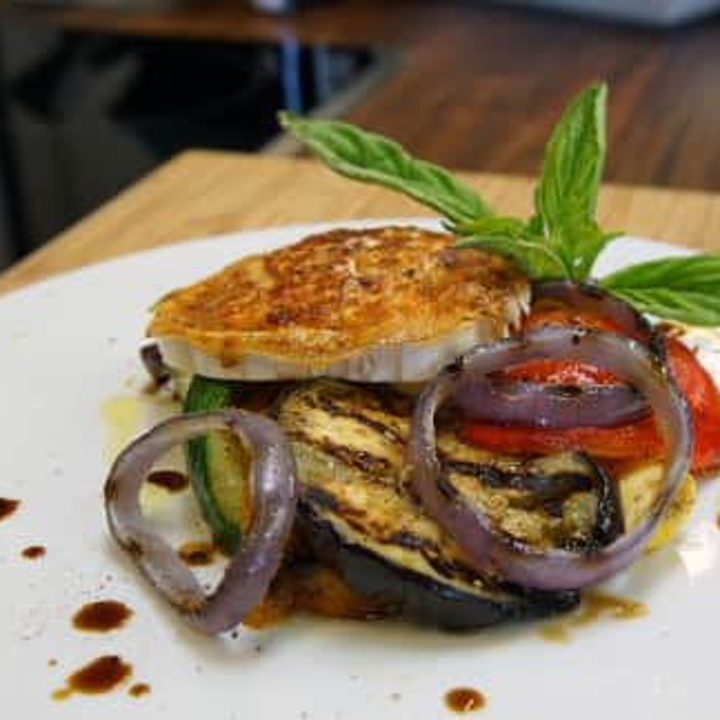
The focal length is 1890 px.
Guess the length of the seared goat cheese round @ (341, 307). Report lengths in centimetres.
8

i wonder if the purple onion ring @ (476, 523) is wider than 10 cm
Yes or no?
no

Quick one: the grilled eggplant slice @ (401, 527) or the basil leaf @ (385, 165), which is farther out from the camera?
basil leaf

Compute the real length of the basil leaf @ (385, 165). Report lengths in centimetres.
5

